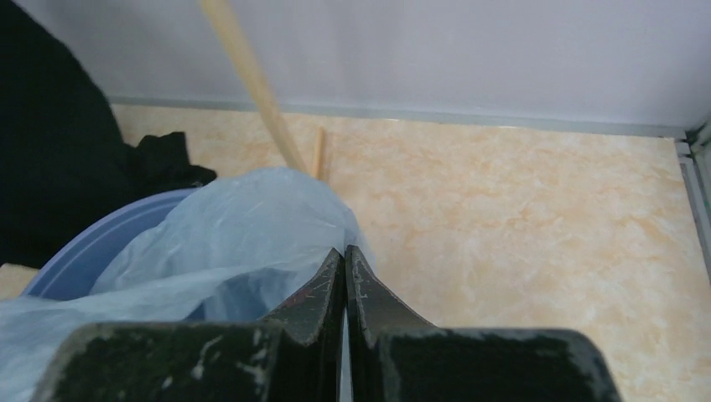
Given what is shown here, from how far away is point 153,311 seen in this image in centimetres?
22.6

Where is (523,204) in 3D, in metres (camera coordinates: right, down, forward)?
(0.252, 0.002, 0.543)

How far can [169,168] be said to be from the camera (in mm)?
615

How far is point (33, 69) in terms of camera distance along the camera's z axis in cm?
49.6

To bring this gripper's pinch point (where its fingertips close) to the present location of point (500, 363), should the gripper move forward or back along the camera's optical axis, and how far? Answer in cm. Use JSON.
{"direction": "back", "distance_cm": 11.8}

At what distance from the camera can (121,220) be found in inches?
11.46

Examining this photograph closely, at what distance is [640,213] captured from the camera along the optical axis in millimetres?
513

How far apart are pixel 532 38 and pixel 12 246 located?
2.249 ft

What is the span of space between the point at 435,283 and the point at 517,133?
0.974 ft

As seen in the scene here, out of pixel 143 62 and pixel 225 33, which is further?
pixel 143 62

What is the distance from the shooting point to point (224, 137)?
26.87 inches

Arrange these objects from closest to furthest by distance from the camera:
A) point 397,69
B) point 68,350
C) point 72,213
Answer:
1. point 68,350
2. point 72,213
3. point 397,69

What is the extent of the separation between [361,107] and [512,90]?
0.859 feet

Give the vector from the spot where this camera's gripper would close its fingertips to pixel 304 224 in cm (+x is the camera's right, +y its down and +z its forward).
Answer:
(-2.5, -0.9, 5.8)

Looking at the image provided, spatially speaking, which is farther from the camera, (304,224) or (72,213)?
(72,213)

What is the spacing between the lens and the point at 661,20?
45.2 centimetres

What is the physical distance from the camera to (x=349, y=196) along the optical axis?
587 millimetres

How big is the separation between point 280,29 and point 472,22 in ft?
0.96

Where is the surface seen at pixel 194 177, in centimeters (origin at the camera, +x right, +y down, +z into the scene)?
(-27.7, -4.5, 61.8)

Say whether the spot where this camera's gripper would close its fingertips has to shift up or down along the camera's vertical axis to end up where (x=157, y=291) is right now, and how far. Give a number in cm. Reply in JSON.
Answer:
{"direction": "down", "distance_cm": 3.5}

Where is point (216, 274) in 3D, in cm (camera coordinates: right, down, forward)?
(-8.7, 4.4, 22.6)

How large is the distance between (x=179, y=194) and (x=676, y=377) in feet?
1.87

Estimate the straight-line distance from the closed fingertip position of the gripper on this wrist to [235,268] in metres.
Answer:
0.10

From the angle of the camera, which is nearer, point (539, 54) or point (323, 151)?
point (539, 54)

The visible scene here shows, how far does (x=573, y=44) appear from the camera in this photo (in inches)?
19.71

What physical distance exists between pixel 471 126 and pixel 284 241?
500 mm

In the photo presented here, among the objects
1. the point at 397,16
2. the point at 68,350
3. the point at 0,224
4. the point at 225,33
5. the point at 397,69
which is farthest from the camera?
the point at 397,69
